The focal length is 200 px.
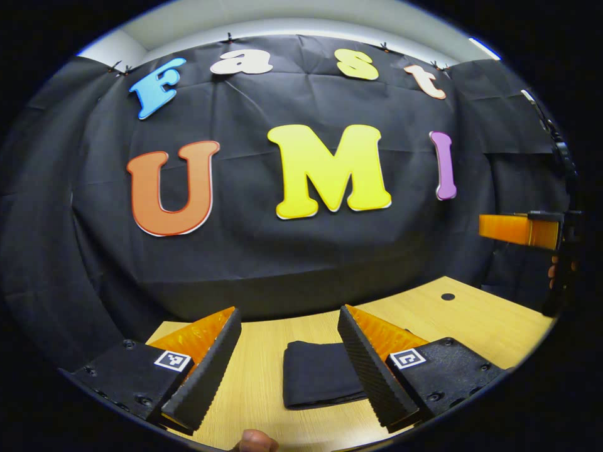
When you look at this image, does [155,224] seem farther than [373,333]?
Yes

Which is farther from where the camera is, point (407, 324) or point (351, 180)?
point (351, 180)

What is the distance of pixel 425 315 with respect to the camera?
1.420 ft

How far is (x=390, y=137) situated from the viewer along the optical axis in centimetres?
56.2

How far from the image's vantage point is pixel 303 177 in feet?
1.712

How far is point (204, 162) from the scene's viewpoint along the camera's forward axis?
1.573ft

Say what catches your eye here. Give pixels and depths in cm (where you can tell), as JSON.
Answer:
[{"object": "folded dark jeans", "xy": [319, 373], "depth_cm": 29.5}, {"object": "wooden table", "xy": [457, 314]}]

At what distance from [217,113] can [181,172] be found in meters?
0.234

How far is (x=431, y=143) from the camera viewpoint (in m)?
0.574

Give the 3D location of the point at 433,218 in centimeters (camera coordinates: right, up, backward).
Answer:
(45.3, 3.0, -58.4)

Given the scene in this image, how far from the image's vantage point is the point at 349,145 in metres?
0.540

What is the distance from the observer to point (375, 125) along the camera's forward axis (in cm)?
55.2

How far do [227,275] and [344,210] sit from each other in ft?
1.250

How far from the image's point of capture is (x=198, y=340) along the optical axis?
80mm

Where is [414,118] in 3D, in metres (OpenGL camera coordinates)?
(0.441, 0.469, -0.582)

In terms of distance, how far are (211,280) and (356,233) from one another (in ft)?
1.419

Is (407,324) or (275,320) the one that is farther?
(275,320)

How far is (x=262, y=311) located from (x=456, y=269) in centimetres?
75.0
